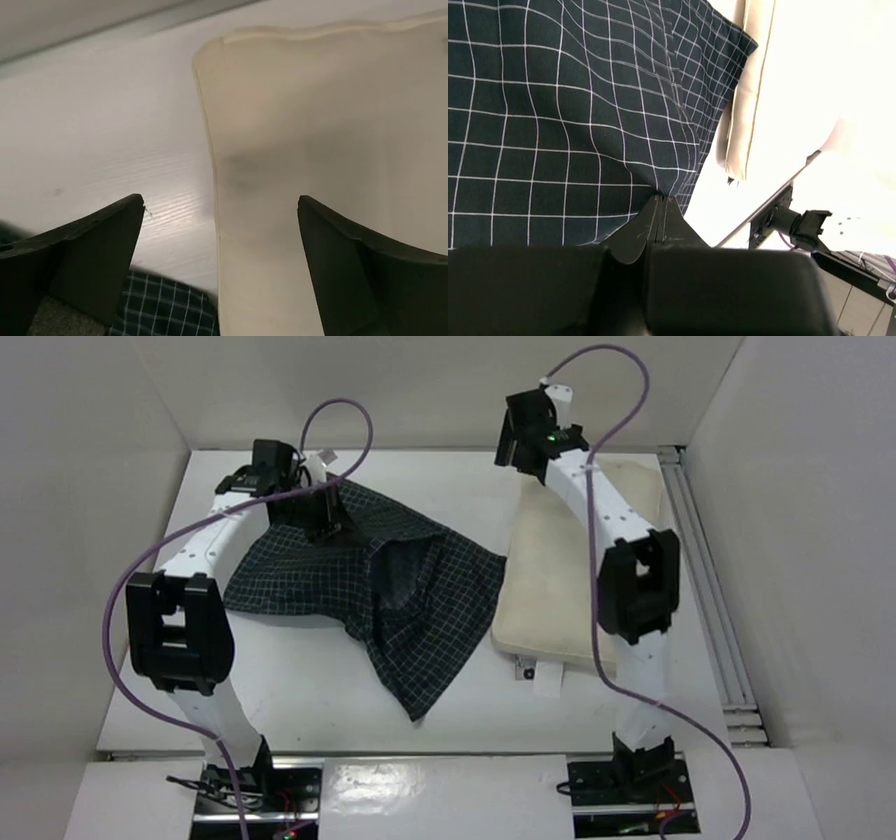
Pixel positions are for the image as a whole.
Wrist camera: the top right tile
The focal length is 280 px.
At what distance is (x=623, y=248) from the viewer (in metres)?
0.076

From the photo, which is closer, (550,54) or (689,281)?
(689,281)

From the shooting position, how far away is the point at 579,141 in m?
0.196

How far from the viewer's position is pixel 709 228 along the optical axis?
0.497m

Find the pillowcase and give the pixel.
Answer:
(575,118)

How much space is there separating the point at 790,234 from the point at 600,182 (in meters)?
0.557

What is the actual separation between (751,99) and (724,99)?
0.039 metres

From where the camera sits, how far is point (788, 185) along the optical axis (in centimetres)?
71.3

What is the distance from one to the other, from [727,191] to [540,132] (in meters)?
0.367

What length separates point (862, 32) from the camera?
0.628 m

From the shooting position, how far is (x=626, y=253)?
0.231 feet

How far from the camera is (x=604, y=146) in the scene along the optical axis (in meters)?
0.199

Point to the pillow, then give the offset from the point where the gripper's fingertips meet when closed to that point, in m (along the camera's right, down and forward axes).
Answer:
[749,105], offset (0.117, -0.110, 0.245)

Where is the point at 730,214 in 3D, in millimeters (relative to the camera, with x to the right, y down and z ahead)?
(114, 86, 539)

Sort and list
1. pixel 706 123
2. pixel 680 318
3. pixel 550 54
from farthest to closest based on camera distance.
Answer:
pixel 706 123, pixel 550 54, pixel 680 318

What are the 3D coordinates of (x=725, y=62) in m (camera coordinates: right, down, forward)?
(0.072, -0.146, 0.370)

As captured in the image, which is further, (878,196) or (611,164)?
(878,196)

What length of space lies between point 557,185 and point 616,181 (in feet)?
0.137

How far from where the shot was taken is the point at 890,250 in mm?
458
